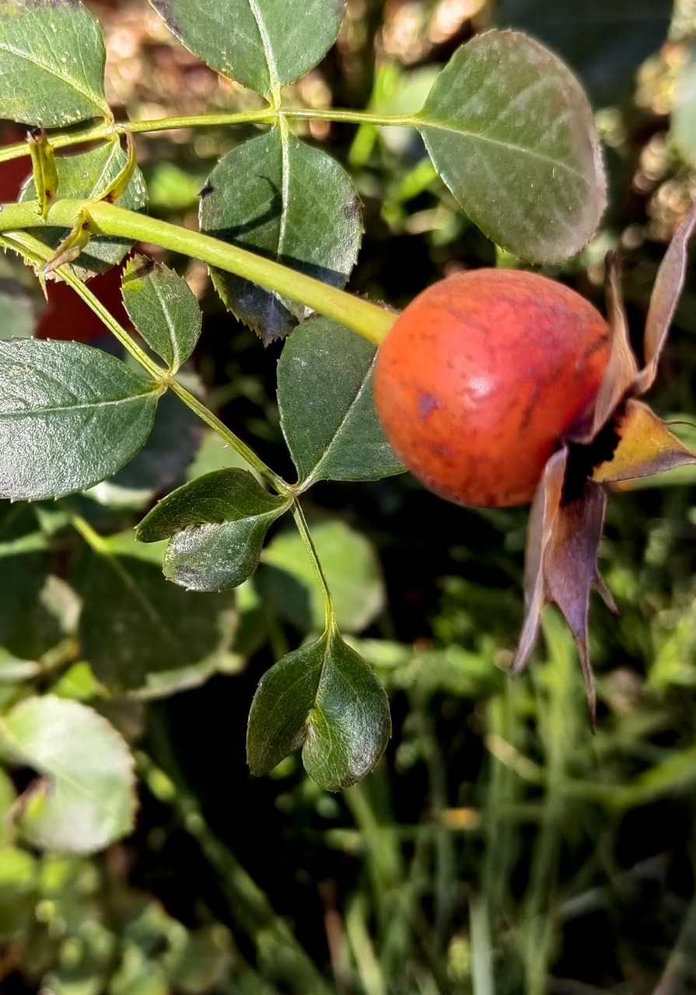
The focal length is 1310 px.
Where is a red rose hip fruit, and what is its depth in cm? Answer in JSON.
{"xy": [488, 381], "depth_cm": 9.7}
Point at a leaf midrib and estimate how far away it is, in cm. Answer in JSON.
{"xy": [498, 144], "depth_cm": 12.2}
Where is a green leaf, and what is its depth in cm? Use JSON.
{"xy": [518, 146], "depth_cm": 12.2}
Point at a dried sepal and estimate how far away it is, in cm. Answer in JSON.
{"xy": [563, 562], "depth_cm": 10.4}
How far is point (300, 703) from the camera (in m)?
0.118
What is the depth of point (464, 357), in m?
0.097
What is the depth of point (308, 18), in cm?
12.4
